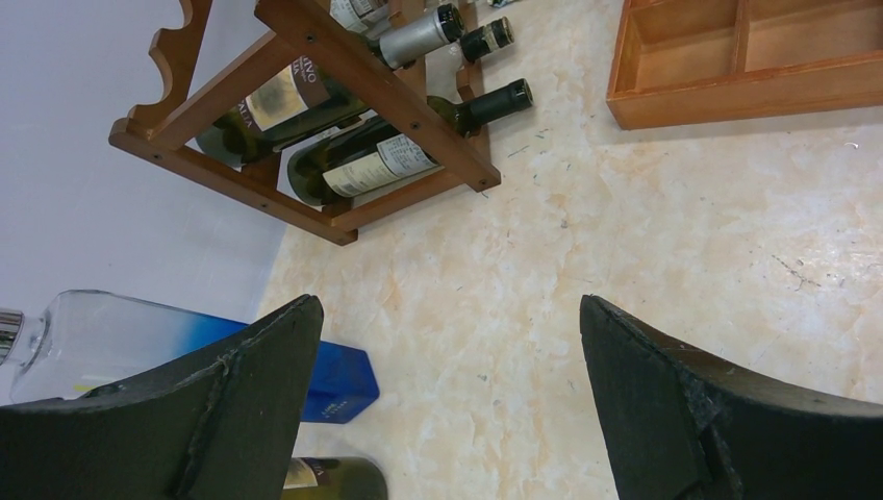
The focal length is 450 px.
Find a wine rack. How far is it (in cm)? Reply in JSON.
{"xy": [151, 134], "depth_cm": 37.6}
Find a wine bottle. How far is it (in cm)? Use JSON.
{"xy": [320, 478], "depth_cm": 36.3}
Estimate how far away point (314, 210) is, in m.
0.518
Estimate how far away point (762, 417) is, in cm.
6.1
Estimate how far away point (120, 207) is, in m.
0.534
